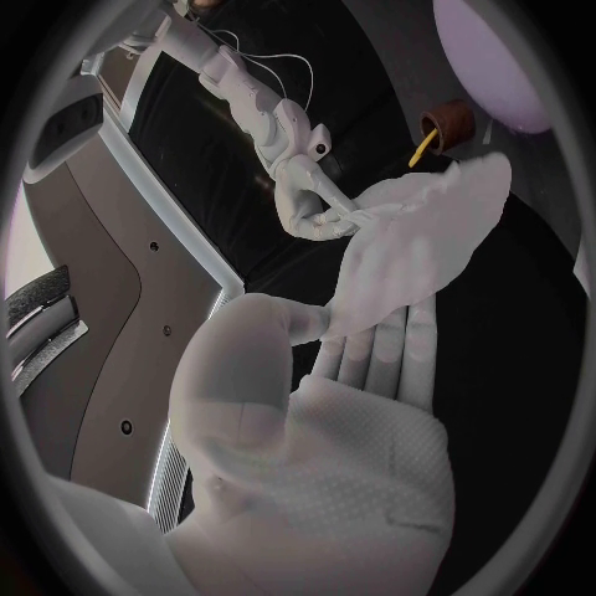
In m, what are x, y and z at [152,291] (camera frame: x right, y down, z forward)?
(-1.011, -0.042, 0.874)

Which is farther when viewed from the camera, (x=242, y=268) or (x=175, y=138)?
(x=242, y=268)

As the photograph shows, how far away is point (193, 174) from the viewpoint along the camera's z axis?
1.005 metres

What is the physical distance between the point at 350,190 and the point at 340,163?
0.542 ft

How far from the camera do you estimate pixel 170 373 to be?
2.815 feet

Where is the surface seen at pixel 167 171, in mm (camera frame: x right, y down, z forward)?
(-1122, -844, 986)

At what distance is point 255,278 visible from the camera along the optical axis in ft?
4.812

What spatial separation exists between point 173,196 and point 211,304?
0.851m

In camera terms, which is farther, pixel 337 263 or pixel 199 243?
pixel 199 243

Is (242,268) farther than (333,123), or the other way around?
(242,268)

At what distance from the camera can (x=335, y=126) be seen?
816 mm

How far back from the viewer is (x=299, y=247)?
119.0 cm

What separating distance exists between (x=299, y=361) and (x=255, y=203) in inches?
36.61

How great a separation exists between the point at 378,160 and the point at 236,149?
3.023ft

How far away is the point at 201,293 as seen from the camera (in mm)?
1172

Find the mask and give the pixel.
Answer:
(416, 242)

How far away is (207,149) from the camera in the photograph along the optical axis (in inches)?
35.25

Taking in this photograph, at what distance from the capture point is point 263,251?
1.342 meters
